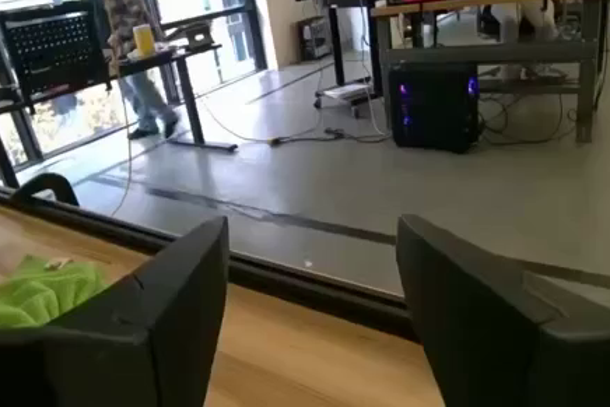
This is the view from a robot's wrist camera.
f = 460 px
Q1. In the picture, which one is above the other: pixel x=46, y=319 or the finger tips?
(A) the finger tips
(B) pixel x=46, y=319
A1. (A)

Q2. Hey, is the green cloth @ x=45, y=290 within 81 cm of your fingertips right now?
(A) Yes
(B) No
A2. (A)

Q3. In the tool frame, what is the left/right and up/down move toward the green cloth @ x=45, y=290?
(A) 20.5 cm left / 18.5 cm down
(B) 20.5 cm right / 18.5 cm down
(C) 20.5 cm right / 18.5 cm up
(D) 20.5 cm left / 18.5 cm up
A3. (A)

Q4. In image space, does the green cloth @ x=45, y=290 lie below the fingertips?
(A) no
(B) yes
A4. (B)

